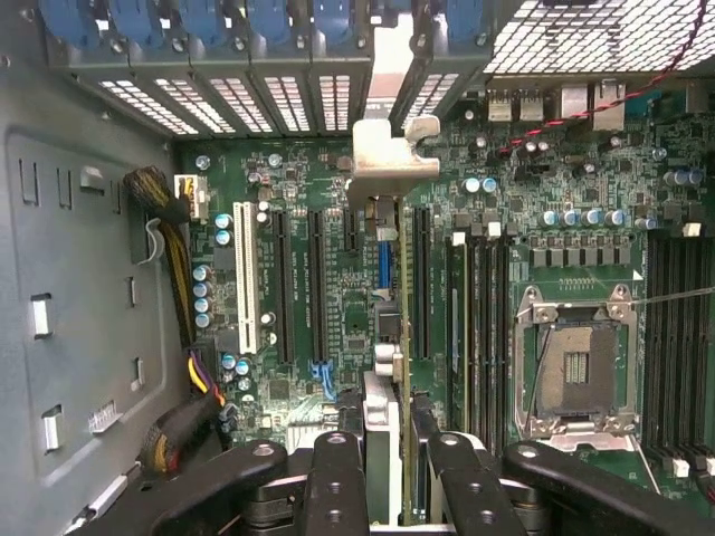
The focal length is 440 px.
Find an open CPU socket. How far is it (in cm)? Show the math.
Pixel: (574, 370)
Endpoints: (575, 302), (575, 449)
Span in pixels = 449 - 302 = 147 px
Physical span ≈ 8.9 cm
Depth = focal length * physical span / span in pixels = 440 * 8.9 / 147 = 26.6 cm
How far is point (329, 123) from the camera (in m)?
0.228
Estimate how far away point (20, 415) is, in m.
0.132
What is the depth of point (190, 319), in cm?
25.4
